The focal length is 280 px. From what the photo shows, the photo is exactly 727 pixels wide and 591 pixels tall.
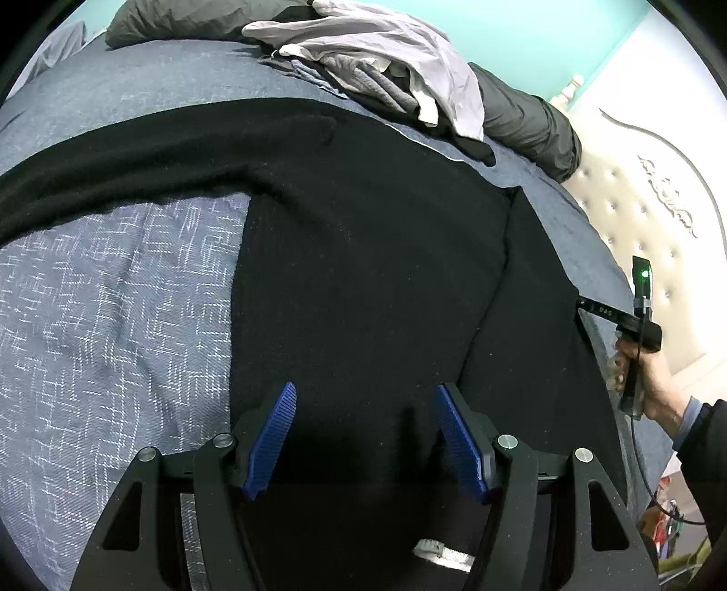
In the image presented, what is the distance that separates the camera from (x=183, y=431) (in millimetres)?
101

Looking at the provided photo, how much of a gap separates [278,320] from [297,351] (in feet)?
0.065

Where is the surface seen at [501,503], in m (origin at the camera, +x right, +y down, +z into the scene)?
(0.032, 0.046, 0.047)

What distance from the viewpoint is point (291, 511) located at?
9.8 cm

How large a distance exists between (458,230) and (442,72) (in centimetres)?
44.8

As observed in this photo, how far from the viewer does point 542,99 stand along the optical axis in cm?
79.4

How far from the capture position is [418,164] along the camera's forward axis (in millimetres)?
324

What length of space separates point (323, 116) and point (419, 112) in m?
0.290

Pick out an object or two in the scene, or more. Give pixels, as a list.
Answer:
- tufted cream headboard [646, 219]
- blue patterned bedspread [114, 319]

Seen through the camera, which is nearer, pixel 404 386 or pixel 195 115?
pixel 404 386

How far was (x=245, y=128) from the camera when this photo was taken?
0.619ft

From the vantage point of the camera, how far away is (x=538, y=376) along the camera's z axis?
203 millimetres

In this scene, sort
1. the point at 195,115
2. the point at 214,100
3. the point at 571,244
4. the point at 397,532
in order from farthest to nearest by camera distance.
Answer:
the point at 571,244
the point at 214,100
the point at 195,115
the point at 397,532

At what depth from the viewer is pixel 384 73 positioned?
1.308ft

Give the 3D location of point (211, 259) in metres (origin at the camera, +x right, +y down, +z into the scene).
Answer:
(-0.091, -0.028, 0.148)

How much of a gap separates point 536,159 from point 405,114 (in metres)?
0.801

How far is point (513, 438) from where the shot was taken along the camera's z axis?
0.070 metres

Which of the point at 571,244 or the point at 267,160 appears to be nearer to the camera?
the point at 267,160
